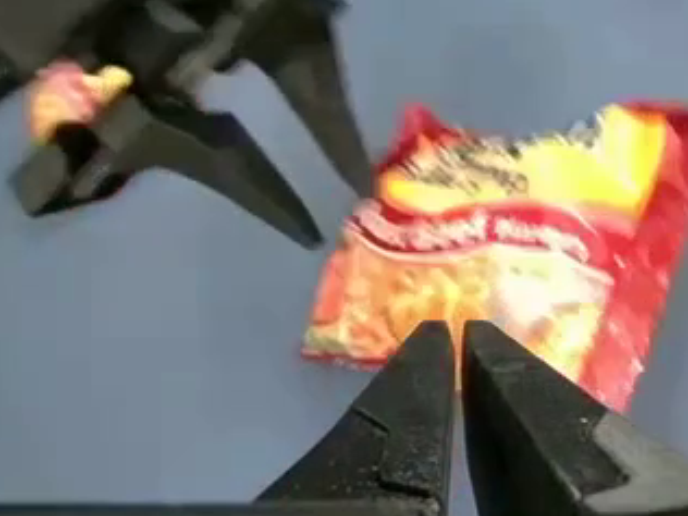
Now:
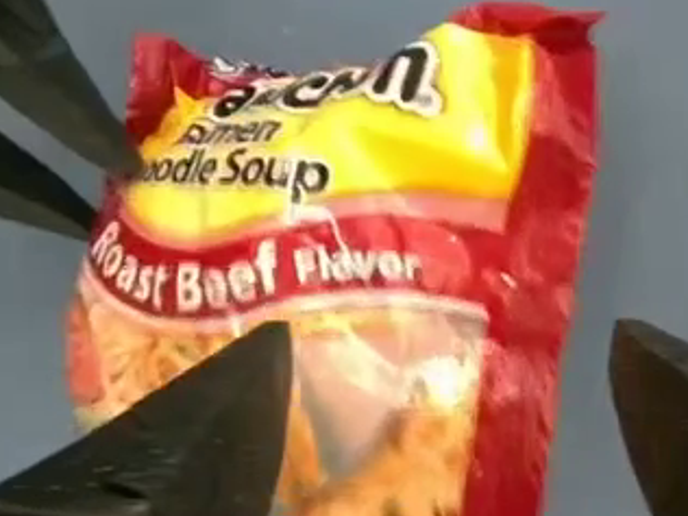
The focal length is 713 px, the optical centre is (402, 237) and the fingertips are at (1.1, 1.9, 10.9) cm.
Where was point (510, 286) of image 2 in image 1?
[629, 267]
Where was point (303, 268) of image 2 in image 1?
[503, 233]
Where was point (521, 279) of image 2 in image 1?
[637, 264]
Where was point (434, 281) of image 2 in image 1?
[584, 255]
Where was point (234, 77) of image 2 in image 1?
[463, 134]
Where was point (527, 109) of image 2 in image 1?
[657, 165]
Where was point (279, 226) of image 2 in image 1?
[489, 209]
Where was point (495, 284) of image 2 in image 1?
[620, 264]
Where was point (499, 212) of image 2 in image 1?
[629, 223]
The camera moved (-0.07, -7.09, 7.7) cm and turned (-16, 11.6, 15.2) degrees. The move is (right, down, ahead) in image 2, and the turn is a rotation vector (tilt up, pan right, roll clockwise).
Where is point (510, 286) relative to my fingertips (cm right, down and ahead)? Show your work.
In image 1: (629, 267)
Lens distortion: small
Without the rotation = (629, 267) rotated by (16, -11.6, -15.2) degrees = (457, 27)
Shift in y = 27 - 286 = -259 px
Pixels from centre = 27 - 237 = -210 px
Depth = (focal length × move down - pixels from centre × move ahead) / shift = (713 × (-7.09) - (-210) × 7.7) / (-259) = (-5055.17 - (-1617)) / (-259) = -3438.17 / (-259) = 13.3 cm
Right of the camera = (x - centre x) × depth / focal length = (510 - 402) × 13.3 / 713 = 2.0 cm
Down from the camera = (y - centre y) × depth / focal length = (286 - 237) × 13.3 / 713 = 0.9 cm
From the fingertips = (right, down, depth) - fingertips = (2.0, 0.9, 13.3) - (1.1, 1.9, 10.9) = (0.9, -1.0, 2.4) cm
Would the fingertips close on that exact spot? no
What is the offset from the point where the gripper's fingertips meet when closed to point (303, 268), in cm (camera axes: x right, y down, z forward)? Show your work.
In image 1: (503, 233)
Lens distortion: small
Without the rotation = (503, 233) rotated by (16, -11.6, -15.2) degrees = (328, 22)
Shift in y = 22 - 268 = -246 px
Pixels from centre = 22 - 237 = -215 px
Depth = (focal length × move down - pixels from centre × move ahead) / shift = (713 × (-7.09) - (-215) × 7.7) / (-246) = (-5055.17 - (-1655.5)) / (-246) = -3399.67 / (-246) = 13.8 cm
Right of the camera = (x - centre x) × depth / focal length = (303 - 402) × 13.8 / 713 = -1.9 cm
Down from the camera = (y - centre y) × depth / focal length = (268 - 237) × 13.8 / 713 = 0.6 cm
From the fingertips = (right, down, depth) - fingertips = (-1.9, 0.6, 13.8) - (1.1, 1.9, 10.9) = (-3.0, -1.3, 2.9) cm
Would the fingertips close on that exact spot? no
